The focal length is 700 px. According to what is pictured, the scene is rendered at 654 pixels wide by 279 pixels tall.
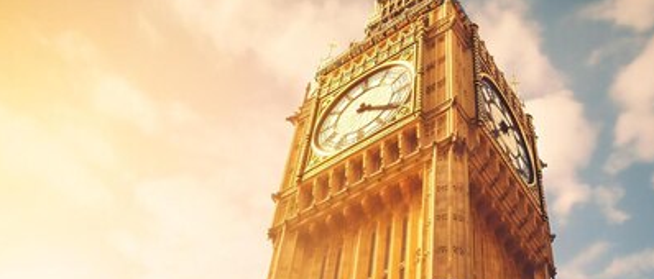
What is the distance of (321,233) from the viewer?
102 feet

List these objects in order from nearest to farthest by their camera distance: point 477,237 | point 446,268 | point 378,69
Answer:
point 446,268 < point 477,237 < point 378,69

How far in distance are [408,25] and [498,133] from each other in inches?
362

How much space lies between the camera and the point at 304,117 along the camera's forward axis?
129ft

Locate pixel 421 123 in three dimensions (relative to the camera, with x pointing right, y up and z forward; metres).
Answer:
(4.09, 0.68, 30.14)

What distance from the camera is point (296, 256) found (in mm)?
30303

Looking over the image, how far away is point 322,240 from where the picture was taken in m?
30.8

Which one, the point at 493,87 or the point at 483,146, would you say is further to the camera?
the point at 493,87

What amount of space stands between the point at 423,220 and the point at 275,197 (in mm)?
10042

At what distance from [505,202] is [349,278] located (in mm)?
8355

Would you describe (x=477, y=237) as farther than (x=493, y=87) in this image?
No

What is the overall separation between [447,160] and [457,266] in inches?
218

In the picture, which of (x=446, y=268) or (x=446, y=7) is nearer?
(x=446, y=268)

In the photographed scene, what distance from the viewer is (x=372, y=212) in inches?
1171

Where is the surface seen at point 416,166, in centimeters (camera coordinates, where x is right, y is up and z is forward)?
(371, -112, 2881)

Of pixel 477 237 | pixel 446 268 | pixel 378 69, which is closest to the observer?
pixel 446 268

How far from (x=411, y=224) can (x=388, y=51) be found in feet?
42.8

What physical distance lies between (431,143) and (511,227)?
5.72 m

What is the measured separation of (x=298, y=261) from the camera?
1186 inches

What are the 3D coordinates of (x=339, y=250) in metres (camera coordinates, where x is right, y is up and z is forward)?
(0.52, -4.74, 29.73)

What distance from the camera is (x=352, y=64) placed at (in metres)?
39.6

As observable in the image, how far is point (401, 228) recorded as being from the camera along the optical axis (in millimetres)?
28066

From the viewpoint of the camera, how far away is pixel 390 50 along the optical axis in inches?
1484
